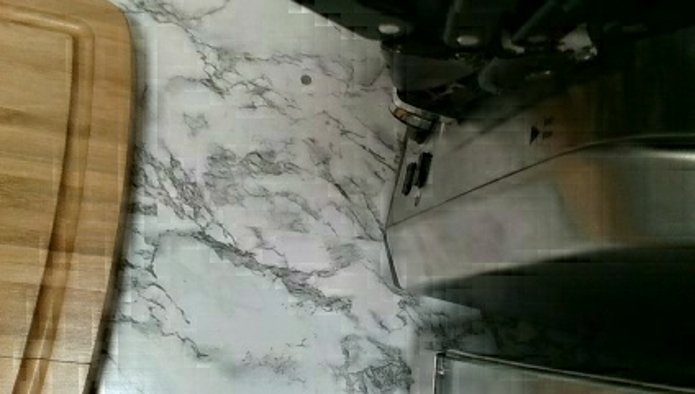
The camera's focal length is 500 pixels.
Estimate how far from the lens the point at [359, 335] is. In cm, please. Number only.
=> 25.9
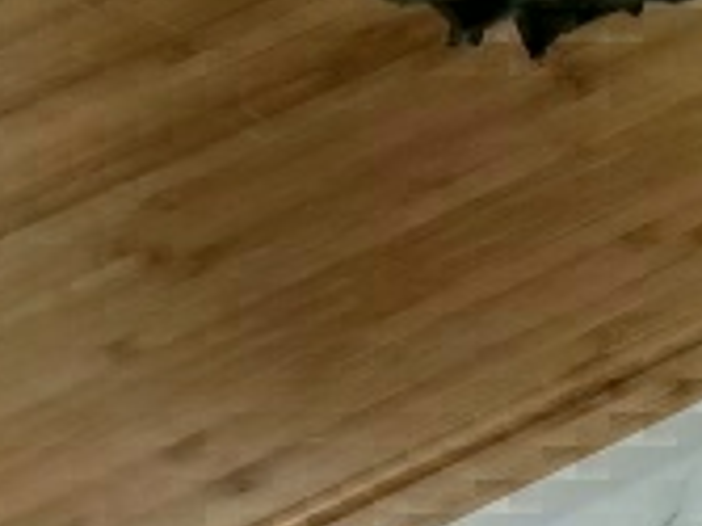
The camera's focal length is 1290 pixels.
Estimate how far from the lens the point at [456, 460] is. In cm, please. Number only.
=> 38.5
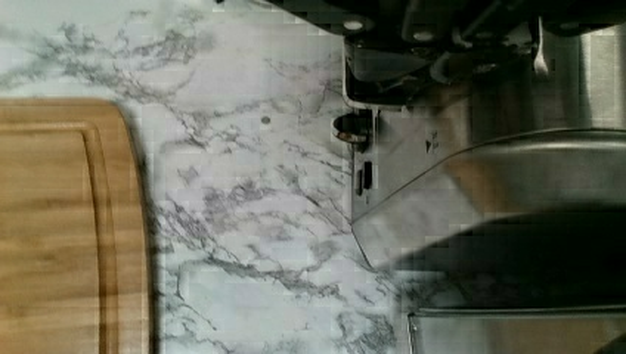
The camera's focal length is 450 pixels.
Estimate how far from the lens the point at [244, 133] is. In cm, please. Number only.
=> 31.5
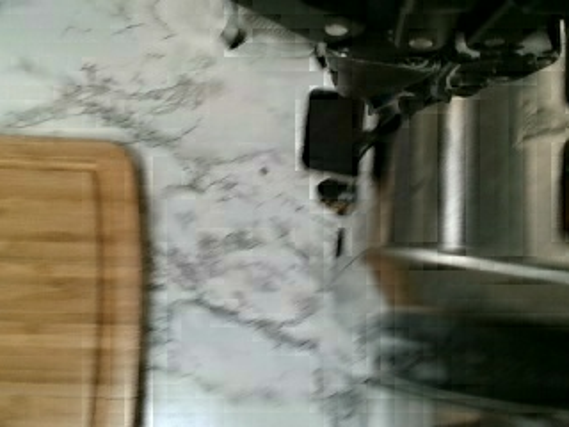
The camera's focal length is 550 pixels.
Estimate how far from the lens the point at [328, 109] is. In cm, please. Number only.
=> 23.0
